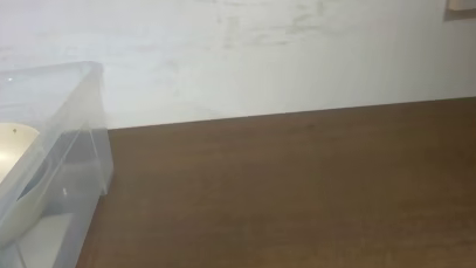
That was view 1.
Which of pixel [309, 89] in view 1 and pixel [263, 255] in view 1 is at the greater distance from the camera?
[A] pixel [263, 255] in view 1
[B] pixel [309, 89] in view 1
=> [B] pixel [309, 89] in view 1
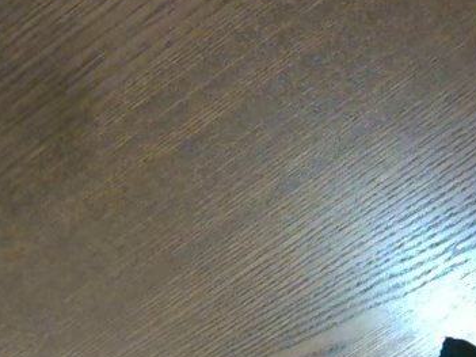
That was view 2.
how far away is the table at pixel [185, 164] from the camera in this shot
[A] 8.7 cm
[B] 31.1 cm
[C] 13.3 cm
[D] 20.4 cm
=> [D] 20.4 cm
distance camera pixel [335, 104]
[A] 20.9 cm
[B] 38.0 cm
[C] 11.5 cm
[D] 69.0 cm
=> [A] 20.9 cm
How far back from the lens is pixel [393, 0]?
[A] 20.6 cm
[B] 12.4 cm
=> [A] 20.6 cm
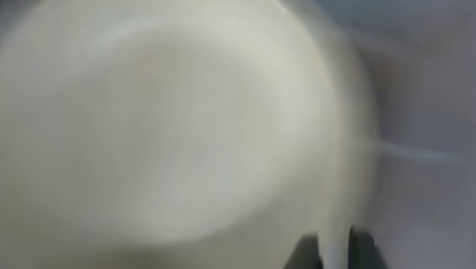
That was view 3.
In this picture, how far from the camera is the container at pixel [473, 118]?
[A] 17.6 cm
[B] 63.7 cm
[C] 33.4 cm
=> [C] 33.4 cm
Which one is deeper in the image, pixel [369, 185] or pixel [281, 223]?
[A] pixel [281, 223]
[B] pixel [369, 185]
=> [B] pixel [369, 185]
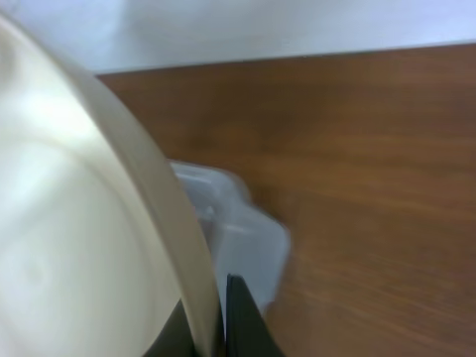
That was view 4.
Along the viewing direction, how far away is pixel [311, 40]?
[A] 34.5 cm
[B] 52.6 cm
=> [A] 34.5 cm
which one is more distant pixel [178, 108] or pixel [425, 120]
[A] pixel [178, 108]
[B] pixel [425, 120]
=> [A] pixel [178, 108]
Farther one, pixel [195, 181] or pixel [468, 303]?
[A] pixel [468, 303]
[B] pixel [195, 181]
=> [A] pixel [468, 303]
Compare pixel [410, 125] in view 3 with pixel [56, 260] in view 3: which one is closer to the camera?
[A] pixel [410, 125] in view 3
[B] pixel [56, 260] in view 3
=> [B] pixel [56, 260] in view 3
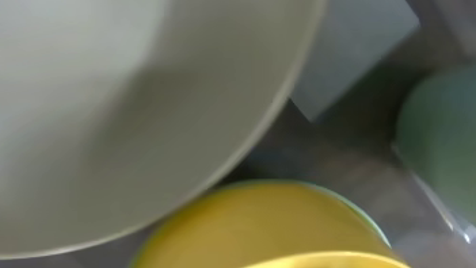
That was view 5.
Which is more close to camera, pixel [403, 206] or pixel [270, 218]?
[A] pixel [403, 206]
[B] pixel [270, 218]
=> [B] pixel [270, 218]
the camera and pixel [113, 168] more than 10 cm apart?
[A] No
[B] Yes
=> [B] Yes
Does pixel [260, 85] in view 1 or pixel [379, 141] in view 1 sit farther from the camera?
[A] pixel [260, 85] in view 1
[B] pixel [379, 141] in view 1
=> [A] pixel [260, 85] in view 1
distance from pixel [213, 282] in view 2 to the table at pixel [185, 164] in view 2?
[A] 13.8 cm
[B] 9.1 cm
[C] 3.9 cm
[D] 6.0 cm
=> [D] 6.0 cm
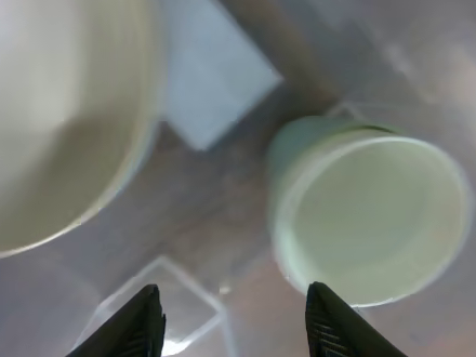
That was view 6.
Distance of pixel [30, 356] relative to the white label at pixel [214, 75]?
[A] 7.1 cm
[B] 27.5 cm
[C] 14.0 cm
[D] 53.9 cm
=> [B] 27.5 cm
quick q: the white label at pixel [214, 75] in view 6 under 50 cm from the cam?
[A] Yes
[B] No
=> [A] Yes
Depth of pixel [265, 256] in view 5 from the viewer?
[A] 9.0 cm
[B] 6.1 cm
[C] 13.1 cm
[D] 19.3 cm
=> [C] 13.1 cm
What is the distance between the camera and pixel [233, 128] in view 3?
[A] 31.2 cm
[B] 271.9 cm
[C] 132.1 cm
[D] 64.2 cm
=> [A] 31.2 cm
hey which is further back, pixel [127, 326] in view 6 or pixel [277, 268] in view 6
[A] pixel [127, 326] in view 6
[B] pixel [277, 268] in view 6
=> [B] pixel [277, 268] in view 6
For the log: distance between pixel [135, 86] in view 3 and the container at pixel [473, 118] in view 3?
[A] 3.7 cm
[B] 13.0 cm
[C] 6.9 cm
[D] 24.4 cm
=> [D] 24.4 cm
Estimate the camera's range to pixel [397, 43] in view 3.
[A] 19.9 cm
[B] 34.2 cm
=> [B] 34.2 cm
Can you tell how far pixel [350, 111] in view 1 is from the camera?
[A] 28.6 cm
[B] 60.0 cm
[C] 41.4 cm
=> [B] 60.0 cm
